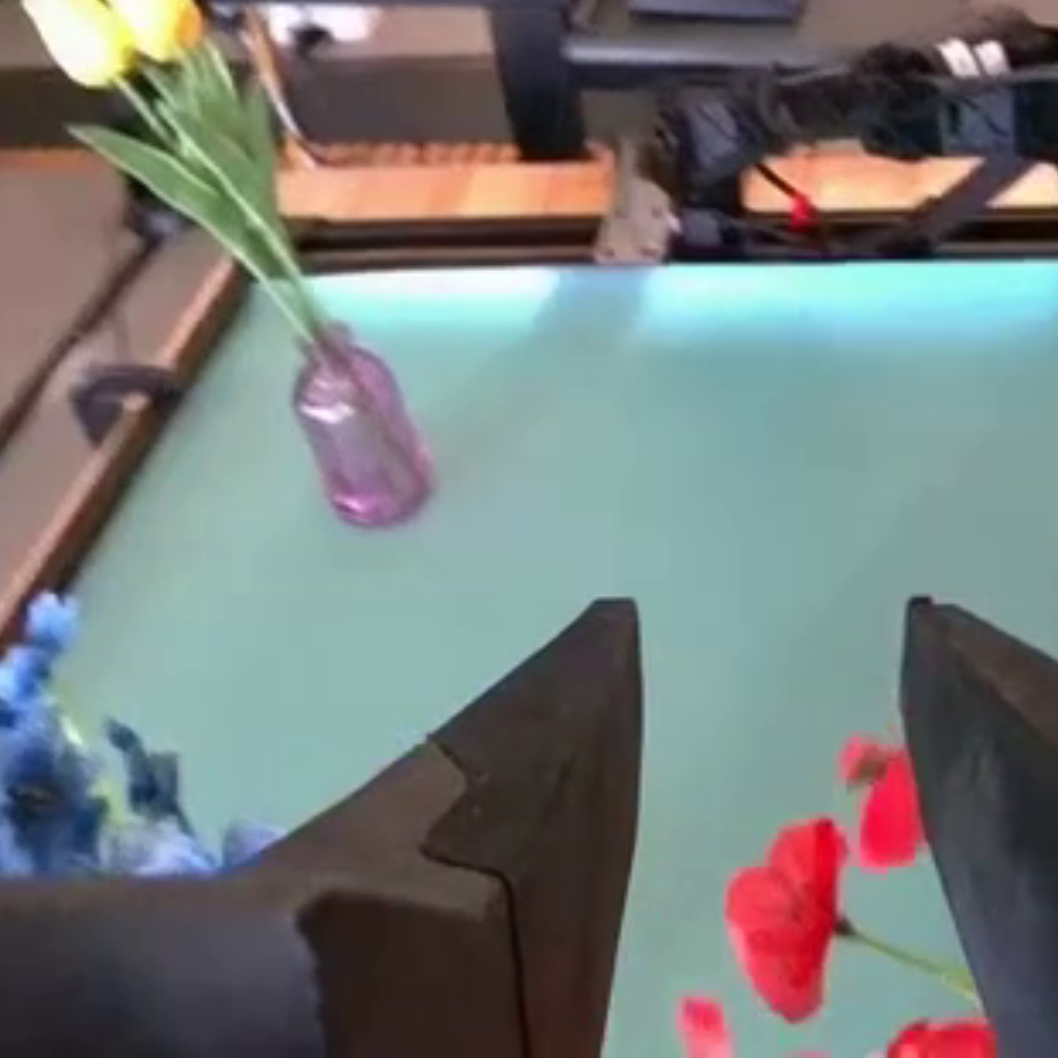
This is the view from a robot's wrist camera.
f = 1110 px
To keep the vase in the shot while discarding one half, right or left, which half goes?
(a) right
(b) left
a
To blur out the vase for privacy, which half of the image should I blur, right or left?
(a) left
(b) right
a
